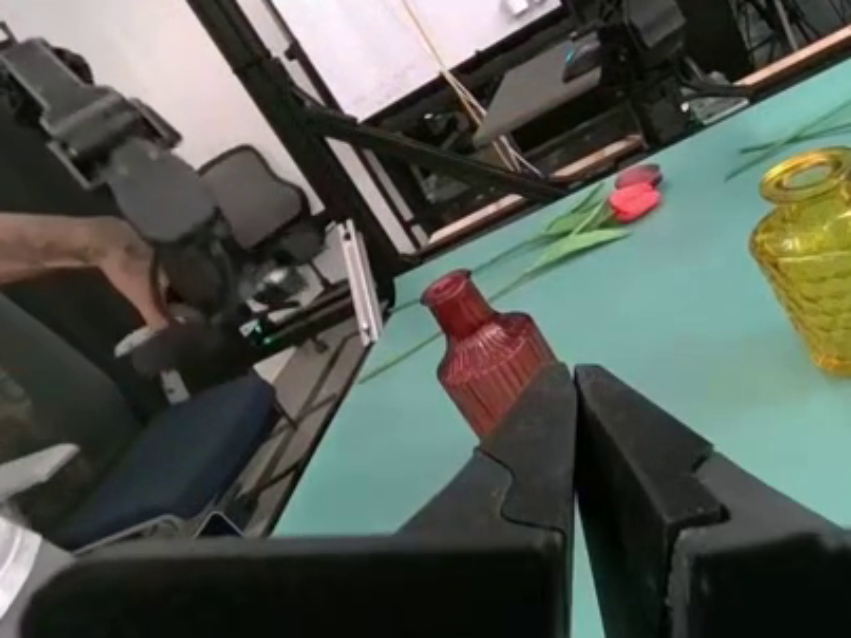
Centering the tool tip on the yellow vase near (835, 239) calls for a sideways translation of 12.6 centimeters right.
To be in line with the red vase near (497, 355), the fingertips should slide 2.1 centimeters left.
In the pointing direction, the distance still to close between the jaws and the red vase near (497, 355) is 20.6 centimeters.
